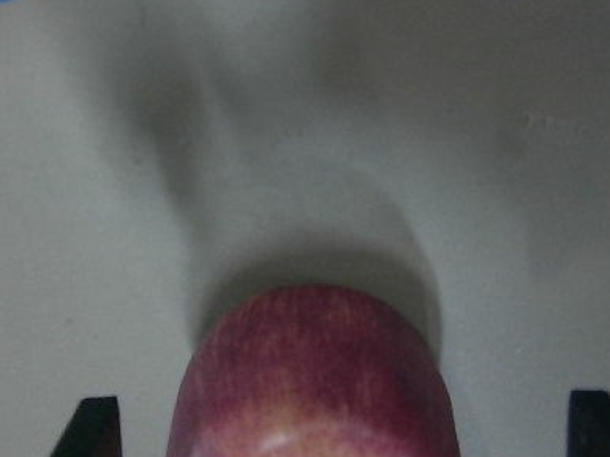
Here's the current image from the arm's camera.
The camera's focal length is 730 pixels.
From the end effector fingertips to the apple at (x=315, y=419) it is 0.01 meters.
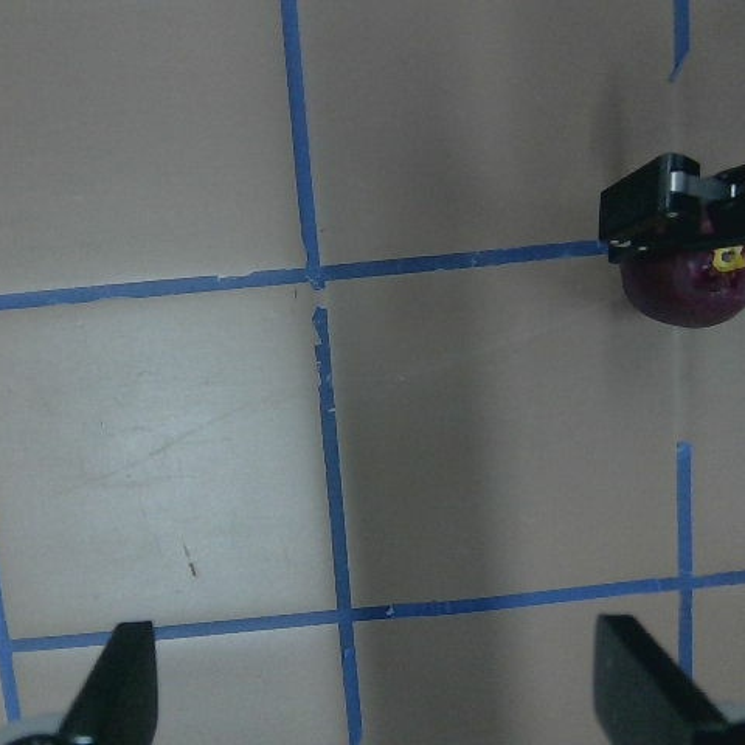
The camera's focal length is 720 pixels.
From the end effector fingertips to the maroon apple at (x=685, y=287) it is 0.33 meters.
